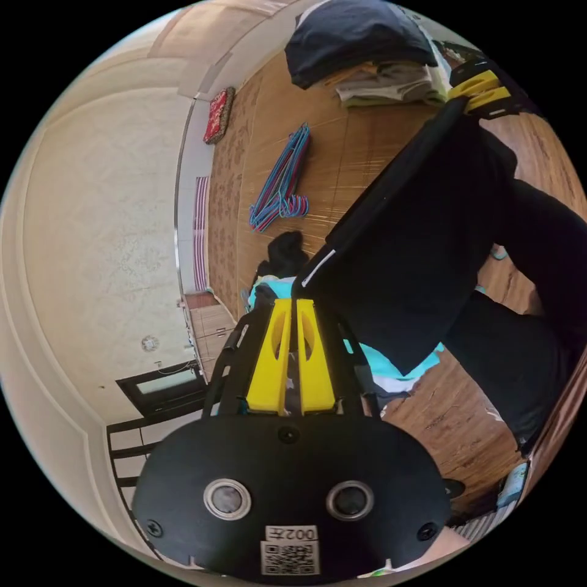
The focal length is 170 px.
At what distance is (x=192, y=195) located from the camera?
1527 millimetres

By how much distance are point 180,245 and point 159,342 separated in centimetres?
138.3

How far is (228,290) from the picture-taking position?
1.474 metres

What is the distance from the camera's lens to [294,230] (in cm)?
65.5

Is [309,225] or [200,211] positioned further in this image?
[200,211]

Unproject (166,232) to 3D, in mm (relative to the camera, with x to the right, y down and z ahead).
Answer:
(-1470, -752, 1532)

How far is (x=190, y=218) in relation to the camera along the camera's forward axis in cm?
163.2

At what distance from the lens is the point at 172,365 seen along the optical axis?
2.185 metres

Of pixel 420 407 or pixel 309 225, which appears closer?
pixel 309 225

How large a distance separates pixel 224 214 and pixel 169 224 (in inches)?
33.35

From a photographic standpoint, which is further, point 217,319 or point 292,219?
point 217,319

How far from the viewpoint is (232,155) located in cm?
105.6

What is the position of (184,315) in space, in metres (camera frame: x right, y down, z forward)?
(-1.529, 0.229, 2.047)

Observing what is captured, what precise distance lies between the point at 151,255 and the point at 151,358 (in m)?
1.520

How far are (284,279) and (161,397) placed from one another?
11.308 ft

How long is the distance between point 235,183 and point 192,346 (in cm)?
226.8

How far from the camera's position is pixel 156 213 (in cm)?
137.3

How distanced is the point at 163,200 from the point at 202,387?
10.130 feet

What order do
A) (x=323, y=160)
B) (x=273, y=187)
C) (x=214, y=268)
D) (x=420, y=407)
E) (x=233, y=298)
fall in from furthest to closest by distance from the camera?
(x=214, y=268) > (x=233, y=298) > (x=420, y=407) > (x=273, y=187) > (x=323, y=160)

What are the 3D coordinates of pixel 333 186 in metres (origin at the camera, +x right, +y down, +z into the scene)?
(0.117, -0.356, 0.476)

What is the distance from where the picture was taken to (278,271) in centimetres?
69.2

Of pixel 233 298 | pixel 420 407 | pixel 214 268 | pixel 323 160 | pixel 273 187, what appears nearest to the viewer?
pixel 323 160

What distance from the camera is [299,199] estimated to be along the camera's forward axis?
533mm
